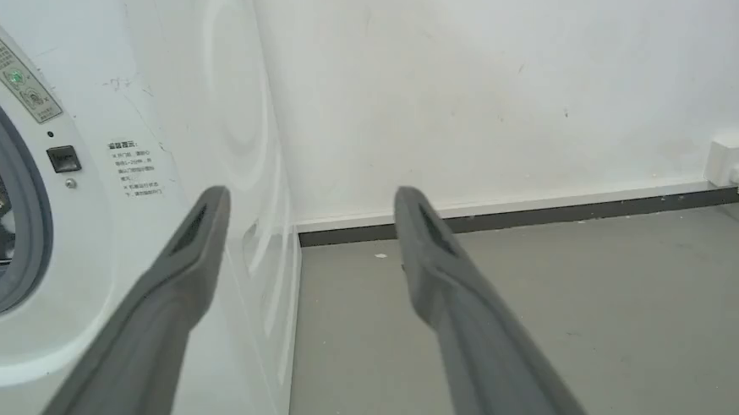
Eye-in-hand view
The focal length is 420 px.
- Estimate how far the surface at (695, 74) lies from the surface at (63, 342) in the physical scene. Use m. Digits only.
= 1.108
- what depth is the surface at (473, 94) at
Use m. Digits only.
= 0.823
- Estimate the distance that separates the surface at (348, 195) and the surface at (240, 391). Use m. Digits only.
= 0.540
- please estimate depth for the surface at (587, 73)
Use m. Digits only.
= 0.826
